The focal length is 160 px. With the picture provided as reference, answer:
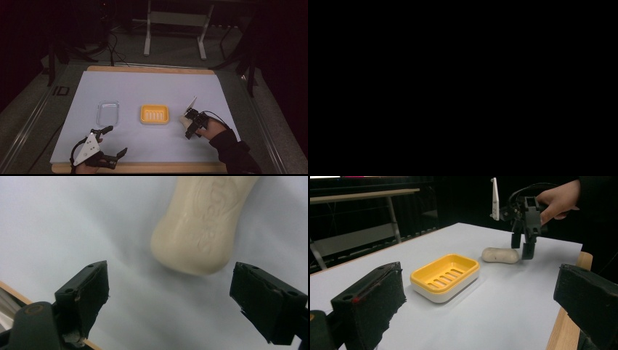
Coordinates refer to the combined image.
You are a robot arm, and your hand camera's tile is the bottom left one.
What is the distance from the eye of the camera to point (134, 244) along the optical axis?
0.410 ft

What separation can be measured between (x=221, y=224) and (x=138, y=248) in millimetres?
64

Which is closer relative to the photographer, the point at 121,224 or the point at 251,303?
the point at 251,303

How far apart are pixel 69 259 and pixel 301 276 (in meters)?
0.19

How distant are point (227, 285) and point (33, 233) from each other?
6.54 inches

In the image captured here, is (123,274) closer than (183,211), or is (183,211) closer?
(183,211)

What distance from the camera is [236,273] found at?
0.296 feet

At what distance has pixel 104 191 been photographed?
0.372 ft

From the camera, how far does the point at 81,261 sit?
134 millimetres

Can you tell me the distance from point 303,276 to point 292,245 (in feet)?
0.10

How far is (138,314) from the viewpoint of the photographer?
14.8 cm

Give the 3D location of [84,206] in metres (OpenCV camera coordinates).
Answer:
(-0.052, -0.042, 0.118)

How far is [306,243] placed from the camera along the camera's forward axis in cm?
11.5

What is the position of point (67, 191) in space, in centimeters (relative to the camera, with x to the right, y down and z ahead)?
(-6.3, -5.3, 11.5)

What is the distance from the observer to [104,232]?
12.4 cm

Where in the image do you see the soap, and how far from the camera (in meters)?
(201, 222), 0.085 meters

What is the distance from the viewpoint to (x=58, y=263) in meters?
0.14

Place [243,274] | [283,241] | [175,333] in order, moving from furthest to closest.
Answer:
[175,333] → [283,241] → [243,274]
